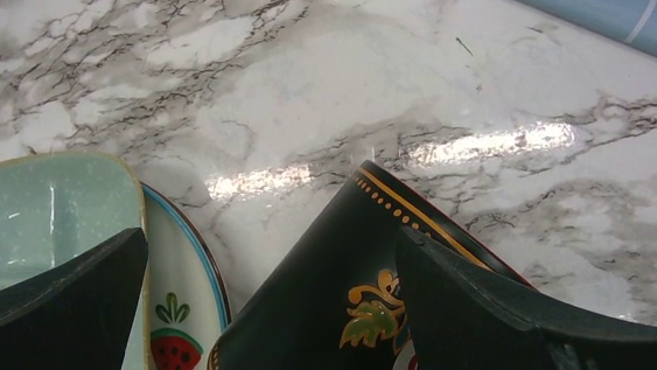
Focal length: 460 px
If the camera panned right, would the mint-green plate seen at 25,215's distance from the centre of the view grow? yes
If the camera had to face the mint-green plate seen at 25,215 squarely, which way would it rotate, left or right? left
